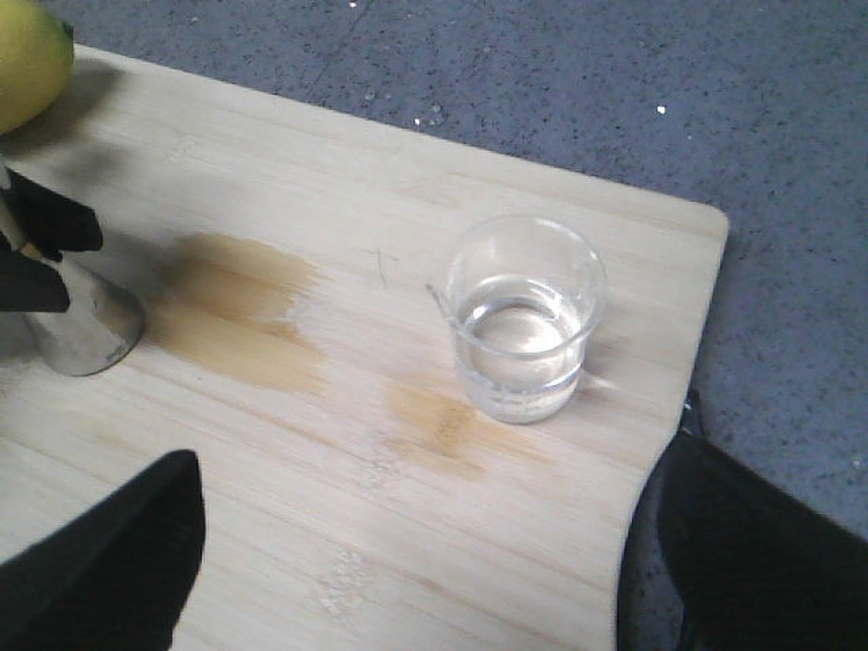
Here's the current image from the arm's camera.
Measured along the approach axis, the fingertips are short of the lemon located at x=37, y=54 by 22 cm.
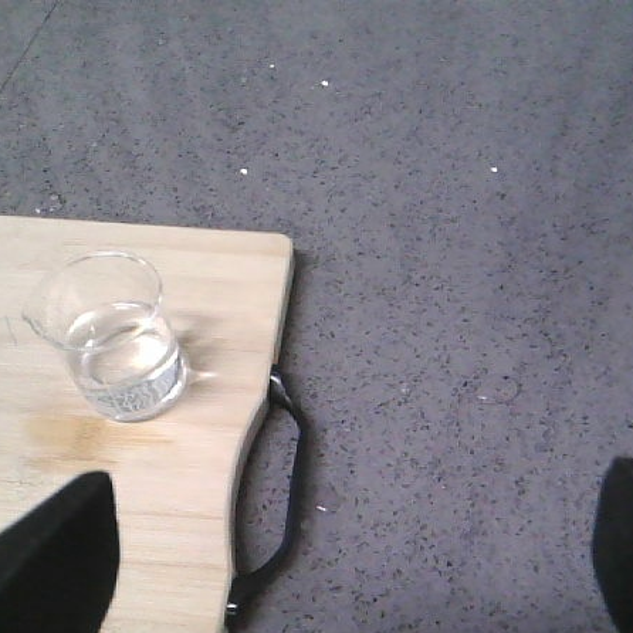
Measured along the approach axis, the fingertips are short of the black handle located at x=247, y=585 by 12 cm.
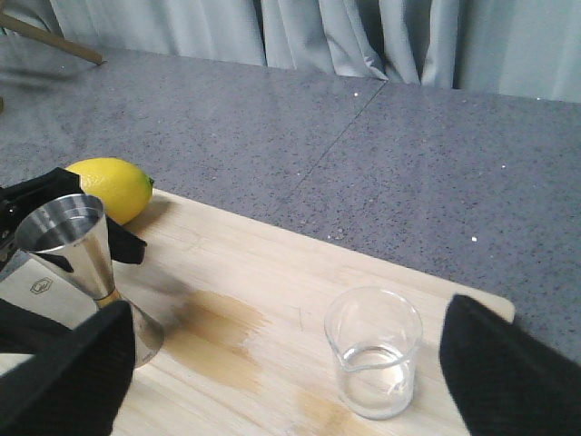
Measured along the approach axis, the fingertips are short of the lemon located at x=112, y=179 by 26 cm.
